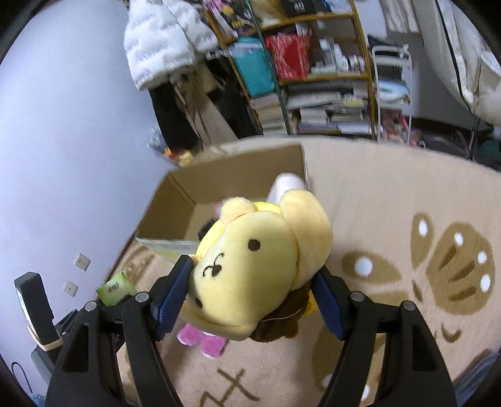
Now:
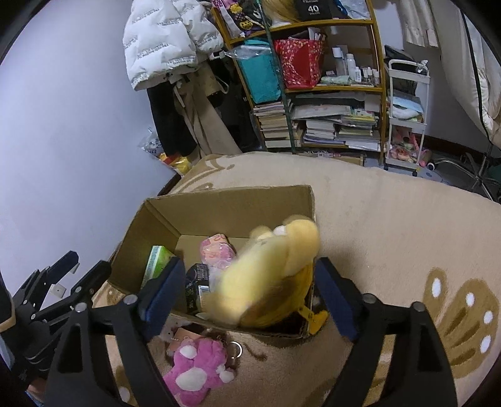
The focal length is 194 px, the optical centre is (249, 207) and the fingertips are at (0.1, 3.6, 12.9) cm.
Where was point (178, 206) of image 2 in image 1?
[193, 176]
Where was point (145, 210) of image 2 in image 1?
[167, 182]
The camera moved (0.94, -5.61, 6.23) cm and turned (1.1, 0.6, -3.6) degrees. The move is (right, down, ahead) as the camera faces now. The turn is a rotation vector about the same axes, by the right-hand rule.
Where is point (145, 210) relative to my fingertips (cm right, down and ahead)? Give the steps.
In image 1: (167, 182)
Lens distortion: too large to triangulate
Depth by eye ≈ 26.9 cm
Right of the camera ≈ -16.2 cm
Down from the camera ≈ 0.5 cm
From the fingertips = (right, down, depth) - fingertips = (-16.2, 0.5, 26.9) - (0.1, 3.6, 12.9) = (-16.3, -3.1, 14.0) cm
Between the fingers? no
